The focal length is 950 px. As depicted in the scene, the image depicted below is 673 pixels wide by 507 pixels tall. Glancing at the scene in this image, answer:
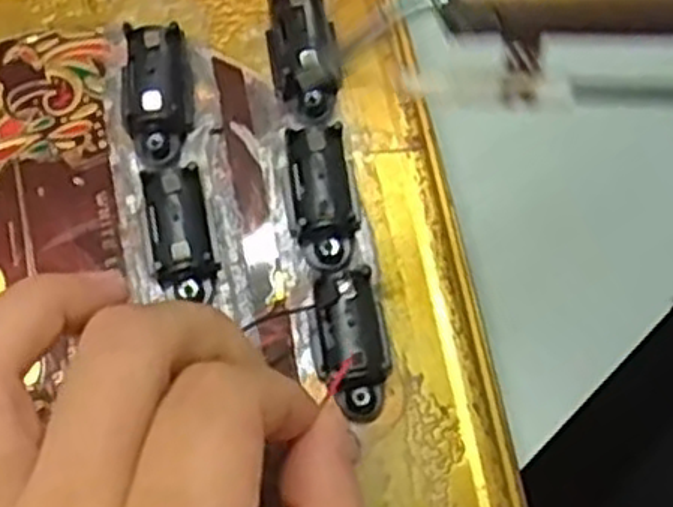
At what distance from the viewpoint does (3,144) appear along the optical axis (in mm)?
246

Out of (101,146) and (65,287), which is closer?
(65,287)

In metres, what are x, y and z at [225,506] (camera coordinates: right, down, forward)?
(-0.018, 0.042, 0.156)

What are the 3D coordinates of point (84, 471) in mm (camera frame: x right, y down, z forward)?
(-42, 36, 157)

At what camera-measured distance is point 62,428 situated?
0.161 m

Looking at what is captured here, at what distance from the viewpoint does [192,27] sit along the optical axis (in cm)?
25.9

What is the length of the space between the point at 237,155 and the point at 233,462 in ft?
0.350

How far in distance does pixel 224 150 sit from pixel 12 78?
60 millimetres

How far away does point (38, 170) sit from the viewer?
0.245m

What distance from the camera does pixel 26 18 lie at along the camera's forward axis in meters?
0.257

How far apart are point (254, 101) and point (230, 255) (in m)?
0.043

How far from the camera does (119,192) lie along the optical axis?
0.800ft

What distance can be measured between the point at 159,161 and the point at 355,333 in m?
0.067

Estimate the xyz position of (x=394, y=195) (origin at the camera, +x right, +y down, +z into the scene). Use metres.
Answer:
(0.015, -0.015, 0.247)

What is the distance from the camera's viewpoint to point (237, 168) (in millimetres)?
247

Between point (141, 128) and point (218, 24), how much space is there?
0.133 feet

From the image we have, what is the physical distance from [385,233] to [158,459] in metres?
0.105

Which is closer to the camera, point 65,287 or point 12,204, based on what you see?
point 65,287

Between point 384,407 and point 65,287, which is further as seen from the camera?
point 384,407

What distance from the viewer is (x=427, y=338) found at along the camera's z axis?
23.8cm

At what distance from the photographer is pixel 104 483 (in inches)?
6.10
